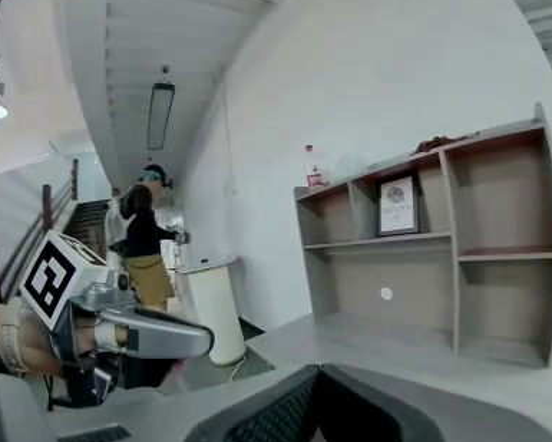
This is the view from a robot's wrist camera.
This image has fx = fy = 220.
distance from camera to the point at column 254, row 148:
1.637 m
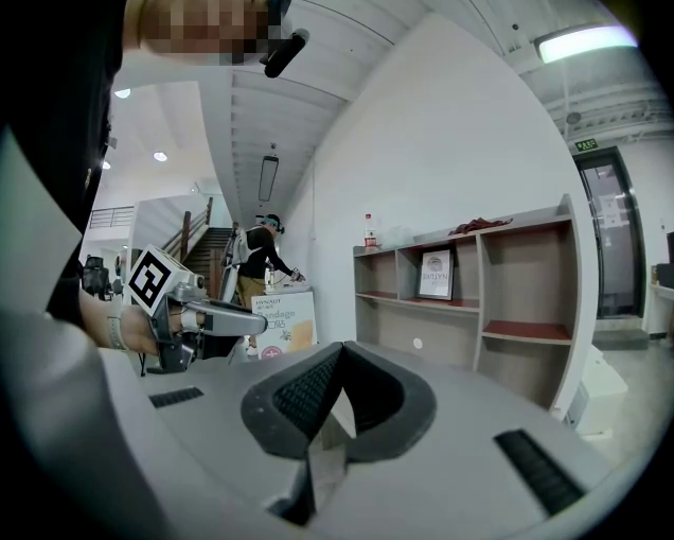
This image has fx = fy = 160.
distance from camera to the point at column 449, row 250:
0.540 m
